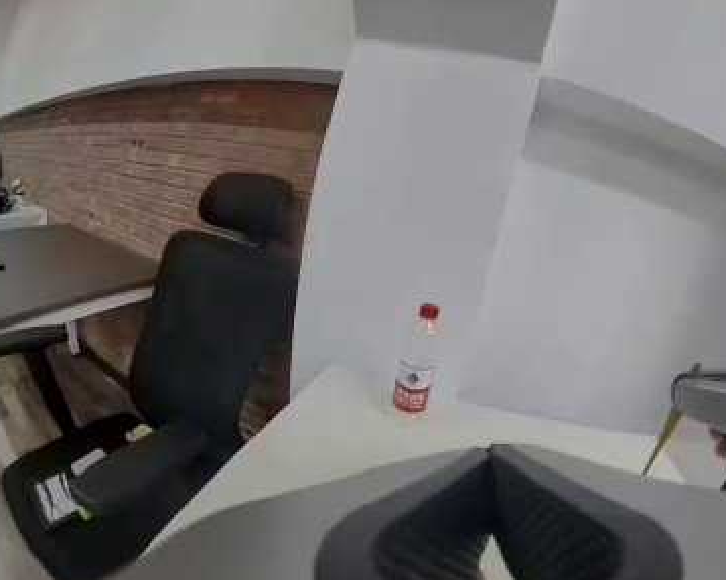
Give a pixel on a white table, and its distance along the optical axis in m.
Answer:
(319, 426), 0.501 m

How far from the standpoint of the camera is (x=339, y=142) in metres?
0.631

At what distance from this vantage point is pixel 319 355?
73.5cm

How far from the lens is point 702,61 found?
0.299 m

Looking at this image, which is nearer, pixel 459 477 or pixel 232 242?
pixel 459 477

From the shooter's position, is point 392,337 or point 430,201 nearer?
point 430,201

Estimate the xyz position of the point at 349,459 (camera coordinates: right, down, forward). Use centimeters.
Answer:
(-3.1, 25.4, 44.0)

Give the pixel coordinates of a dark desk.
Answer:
(35, 274)

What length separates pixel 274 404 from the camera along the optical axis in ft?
3.491

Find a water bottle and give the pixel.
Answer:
[414,361]

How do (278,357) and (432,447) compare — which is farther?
(278,357)

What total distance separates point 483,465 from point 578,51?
29.23 inches

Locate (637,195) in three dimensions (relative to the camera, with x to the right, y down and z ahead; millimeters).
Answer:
(647, -250, 530)

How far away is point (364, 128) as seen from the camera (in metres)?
0.604

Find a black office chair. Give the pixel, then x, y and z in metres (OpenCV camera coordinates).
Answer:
[197,335], at (-0.443, 0.115, 0.825)

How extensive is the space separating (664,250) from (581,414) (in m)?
0.521

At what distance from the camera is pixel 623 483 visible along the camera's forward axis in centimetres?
4.9

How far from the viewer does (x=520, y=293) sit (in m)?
0.691

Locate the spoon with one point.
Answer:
(660,443)

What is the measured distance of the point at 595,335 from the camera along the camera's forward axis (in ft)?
2.061

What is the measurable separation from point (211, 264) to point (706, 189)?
1.362 m

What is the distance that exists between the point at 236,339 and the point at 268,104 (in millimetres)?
689
